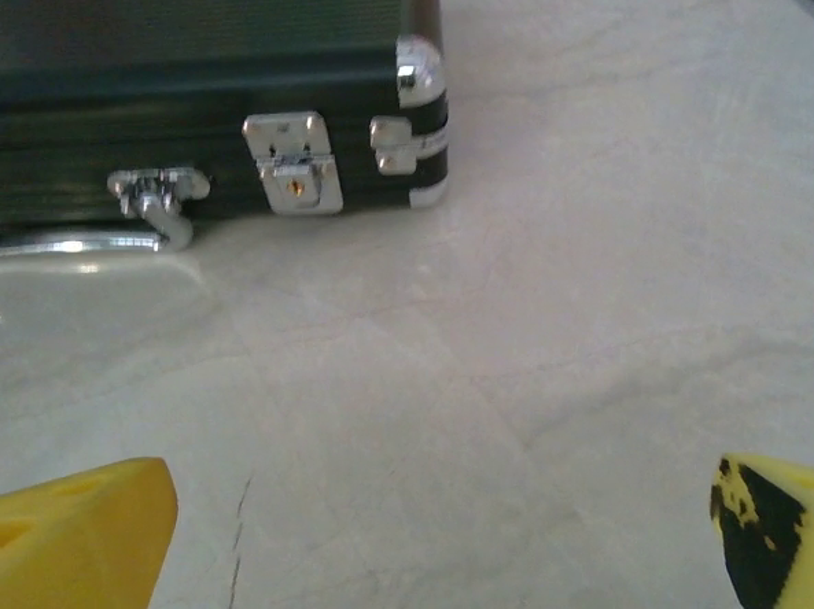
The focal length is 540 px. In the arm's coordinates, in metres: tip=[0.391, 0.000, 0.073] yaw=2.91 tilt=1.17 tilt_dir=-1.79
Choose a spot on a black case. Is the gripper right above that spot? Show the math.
Black case: pixel (187, 87)
Spot straight below the gripper: (448, 572)
Gap right in the picture ≈ -0.078 m
Gap up in the picture ≈ 0.120 m
Picture right, in the arm's axes = (cos(yaw), sin(yaw)) = (cos(2.91), sin(2.91)) = (-0.973, 0.230)
Picture up, in the arm's axes = (-sin(yaw), cos(yaw)) = (-0.230, -0.973)
Move = gap right × picture right + gap up × picture up = -0.078 × (-0.973, 0.230) + 0.120 × (-0.230, -0.973) = (0.048, -0.135) m
Goal = tip + move = (0.391, 0.000) + (0.048, -0.135) = (0.439, -0.135) m
Length of the move = √(0.048² + (-0.135)²) = 0.143 m
Lined up (within 0.02 m)? 0.143 ≥ 0.02, so no
